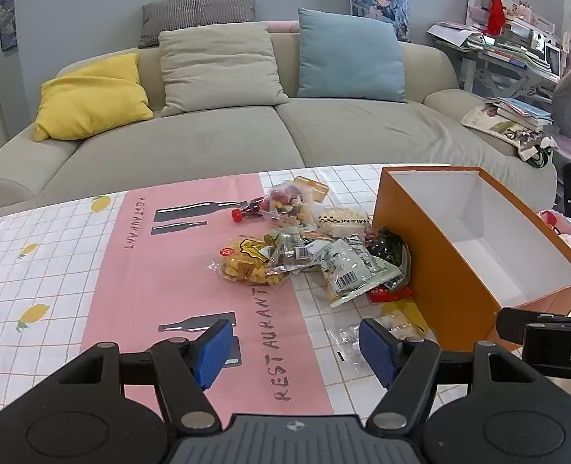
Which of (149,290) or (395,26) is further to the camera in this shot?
(395,26)

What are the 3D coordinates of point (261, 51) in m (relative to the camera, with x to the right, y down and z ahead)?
(-0.095, -0.680, 1.096)

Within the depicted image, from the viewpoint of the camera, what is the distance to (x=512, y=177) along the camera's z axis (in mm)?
879

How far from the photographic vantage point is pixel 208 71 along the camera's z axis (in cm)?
102.5

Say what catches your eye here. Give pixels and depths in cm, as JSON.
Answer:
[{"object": "open orange box", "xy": [460, 271], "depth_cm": 30.7}, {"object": "beige sofa", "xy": [215, 140], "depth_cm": 83.1}]

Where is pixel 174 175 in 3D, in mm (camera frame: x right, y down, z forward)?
(-254, -130, 708)

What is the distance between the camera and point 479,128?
104.6 centimetres

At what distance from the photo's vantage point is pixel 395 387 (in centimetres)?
7.0

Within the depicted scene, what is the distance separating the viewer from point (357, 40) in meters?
1.132

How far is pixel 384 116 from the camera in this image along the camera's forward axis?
99.3 cm

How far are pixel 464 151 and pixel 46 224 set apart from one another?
1.110m

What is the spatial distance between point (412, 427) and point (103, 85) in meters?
1.268

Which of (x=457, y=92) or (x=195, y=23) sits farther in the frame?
(x=457, y=92)

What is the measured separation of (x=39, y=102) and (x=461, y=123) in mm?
1956

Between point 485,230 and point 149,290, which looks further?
point 485,230

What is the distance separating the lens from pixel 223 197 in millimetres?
615

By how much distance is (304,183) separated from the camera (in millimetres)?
580

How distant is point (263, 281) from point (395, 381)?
0.356m
